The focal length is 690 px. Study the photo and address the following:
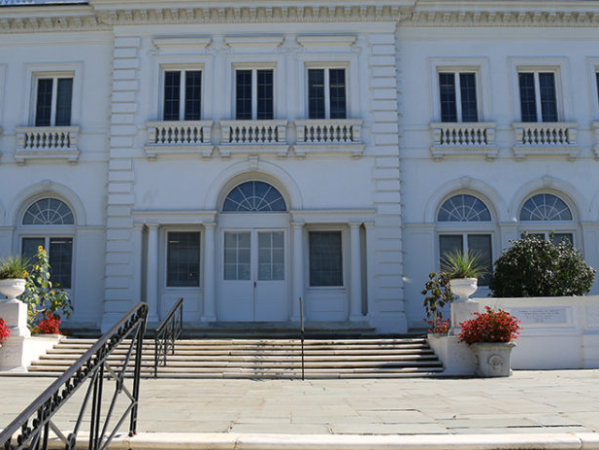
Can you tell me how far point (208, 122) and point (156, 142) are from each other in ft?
5.30

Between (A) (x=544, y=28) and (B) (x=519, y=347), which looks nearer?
(B) (x=519, y=347)

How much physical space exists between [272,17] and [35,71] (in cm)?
754

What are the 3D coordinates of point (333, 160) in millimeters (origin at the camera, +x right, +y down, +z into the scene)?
(979, -1865, 19922)

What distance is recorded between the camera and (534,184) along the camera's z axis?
20396mm

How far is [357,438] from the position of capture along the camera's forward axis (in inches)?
261

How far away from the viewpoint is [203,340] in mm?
17001

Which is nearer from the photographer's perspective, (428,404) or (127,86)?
(428,404)

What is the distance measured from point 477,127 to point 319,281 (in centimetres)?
652

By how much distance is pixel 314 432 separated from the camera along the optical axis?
281 inches

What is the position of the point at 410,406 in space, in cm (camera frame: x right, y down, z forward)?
(148, 243, 941)

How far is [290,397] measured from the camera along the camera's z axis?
10.9 m

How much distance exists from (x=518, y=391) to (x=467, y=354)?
3.59 metres

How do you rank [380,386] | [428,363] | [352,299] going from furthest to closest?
[352,299] → [428,363] → [380,386]

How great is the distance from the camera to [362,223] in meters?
19.7

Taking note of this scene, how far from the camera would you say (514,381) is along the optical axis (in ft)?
43.3

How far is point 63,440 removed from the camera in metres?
4.60

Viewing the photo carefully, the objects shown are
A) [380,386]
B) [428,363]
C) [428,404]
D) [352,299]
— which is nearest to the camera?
[428,404]

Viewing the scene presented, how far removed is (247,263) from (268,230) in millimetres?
1139

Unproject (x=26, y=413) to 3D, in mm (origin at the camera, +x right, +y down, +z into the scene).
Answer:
(-1598, 1101, 4024)

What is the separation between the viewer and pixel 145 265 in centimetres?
1968

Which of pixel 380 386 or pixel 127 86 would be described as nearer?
pixel 380 386

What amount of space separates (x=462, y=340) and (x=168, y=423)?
8.78 m
